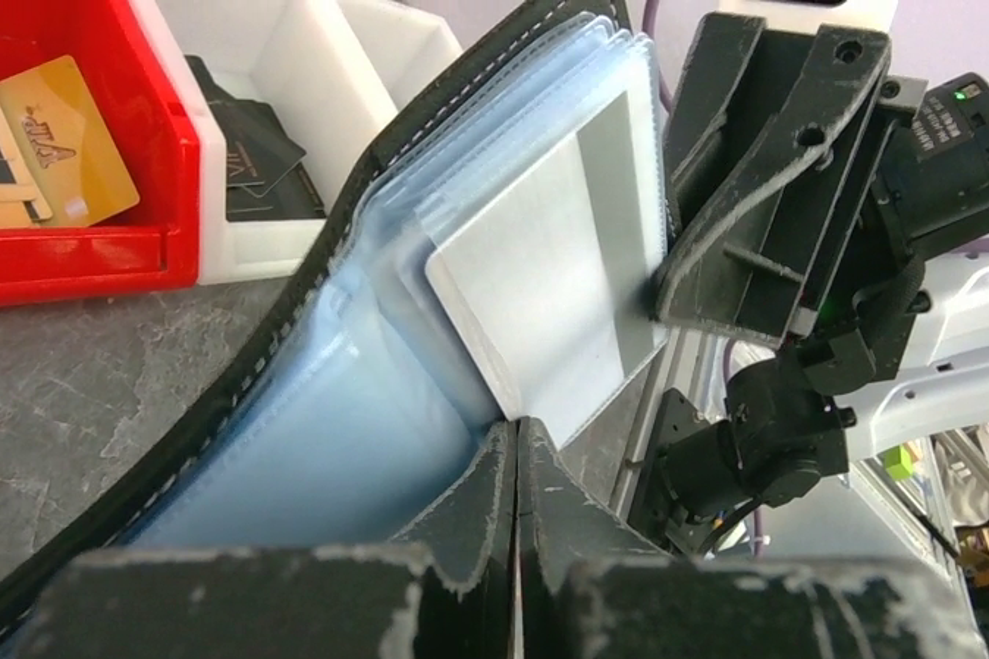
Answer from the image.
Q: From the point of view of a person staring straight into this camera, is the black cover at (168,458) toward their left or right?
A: right
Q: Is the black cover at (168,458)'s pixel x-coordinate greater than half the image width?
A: no
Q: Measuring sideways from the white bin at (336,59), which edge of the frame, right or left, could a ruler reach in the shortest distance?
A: left
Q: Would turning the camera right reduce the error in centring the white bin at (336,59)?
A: no
